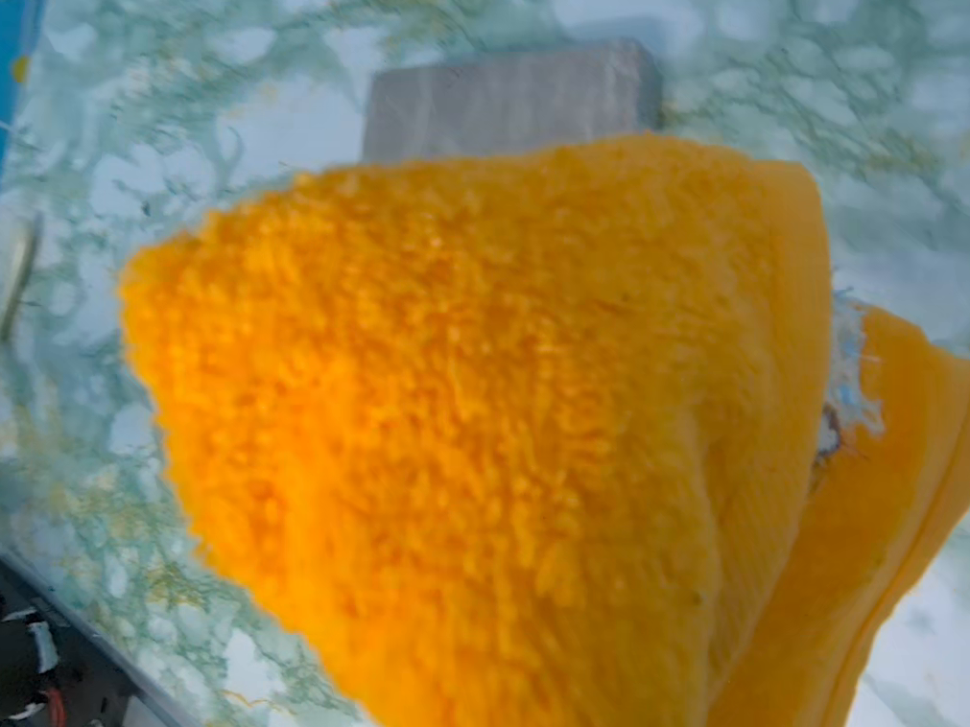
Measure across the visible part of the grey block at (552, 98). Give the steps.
Physical size: about 15.4 cm
Edges: (367, 121), (658, 85)
Size in the image = sqrt((658 - 367)^2 + (121 - 85)^2) = 293 px
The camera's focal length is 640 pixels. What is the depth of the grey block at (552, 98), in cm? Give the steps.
Depth = focal length * physical size / size in the image = 640 * 15.4 / 293 = 33.6 cm
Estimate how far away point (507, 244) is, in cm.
6.4
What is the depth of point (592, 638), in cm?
5.8
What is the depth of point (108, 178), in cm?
48.8
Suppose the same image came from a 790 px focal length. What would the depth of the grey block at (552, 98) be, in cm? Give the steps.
Depth = focal length * physical size / size in the image = 790 * 15.4 / 293 = 41.5 cm
